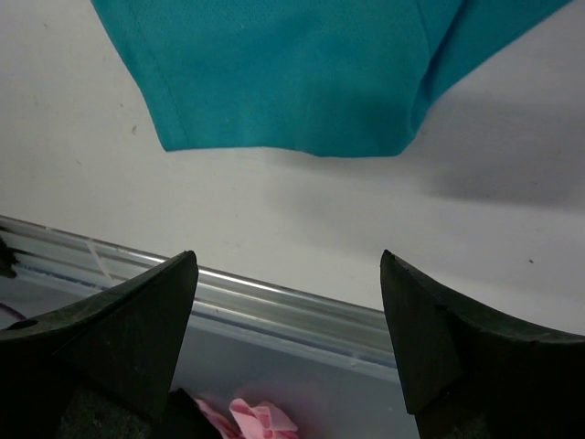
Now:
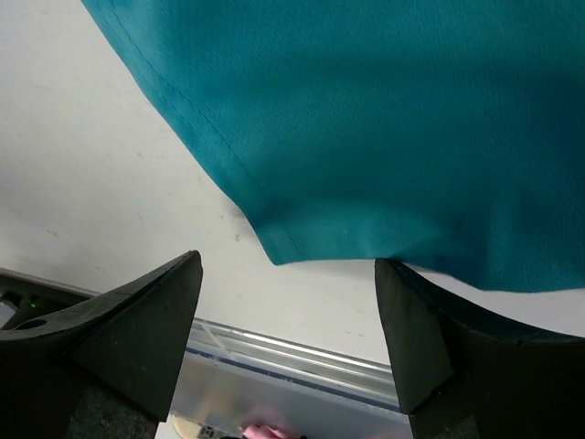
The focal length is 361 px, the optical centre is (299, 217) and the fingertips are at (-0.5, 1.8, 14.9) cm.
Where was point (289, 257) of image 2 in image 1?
[179, 144]
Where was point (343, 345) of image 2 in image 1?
[221, 259]
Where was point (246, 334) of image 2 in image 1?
[131, 253]
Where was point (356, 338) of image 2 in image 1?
[233, 249]
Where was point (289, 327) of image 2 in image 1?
[173, 239]
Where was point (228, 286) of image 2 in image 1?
[119, 191]
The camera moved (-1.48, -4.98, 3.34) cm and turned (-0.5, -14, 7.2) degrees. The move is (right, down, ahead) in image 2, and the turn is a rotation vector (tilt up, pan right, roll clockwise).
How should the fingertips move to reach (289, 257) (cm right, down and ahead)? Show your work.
In image 1: (179, 144)
Lens distortion: small
Corrected for the turn = (179, 144) rotated by (0.5, 14, -7.2) degrees = (263, 154)
Disparity in y = 154 - 257 = -103 px
Pixels from centre = 154 - 217 = -63 px
Depth = (focal length · move down - pixels from centre · move ahead) / disparity = (361 · (-4.98) - (-63) · 3.34) / (-103) = (-1797.78 - (-210.42)) / (-103) = -1587.36 / (-103) = 15.4 cm
Right of the camera = (x - centre x) · depth / focal length = (289 - 299) · 15.4 / 361 = -0.4 cm
Down from the camera = (y - centre y) · depth / focal length = (257 - 217) · 15.4 / 361 = 1.7 cm
Offset = (right, down, depth) - fingertips = (-0.4, 1.7, 15.4) - (-0.5, 1.8, 14.9) = (0.1, -0.1, 0.5) cm
Between the fingers? yes
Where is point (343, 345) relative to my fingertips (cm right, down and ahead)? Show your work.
In image 1: (221, 259)
Lens distortion: small
Corrected for the turn = (221, 259) rotated by (0.5, 14, -7.2) degrees = (316, 259)
Disparity in y = 259 - 345 = -86 px
Pixels from centre = 259 - 217 = 42 px
Depth = (focal length · move down - pixels from centre · move ahead) / disparity = (361 · (-4.98) - 42 · 3.34) / (-86) = (-1797.78 - 140.28) / (-86) = -1938.06 / (-86) = 22.5 cm
Right of the camera = (x - centre x) · depth / focal length = (343 - 299) · 22.5 / 361 = 2.7 cm
Down from the camera = (y - centre y) · depth / focal length = (345 - 217) · 22.5 / 361 = 8.0 cm
Offset = (right, down, depth) - fingertips = (2.7, 8.0, 22.5) - (-0.5, 1.8, 14.9) = (3.2, 6.2, 7.6) cm
Between the fingers? no
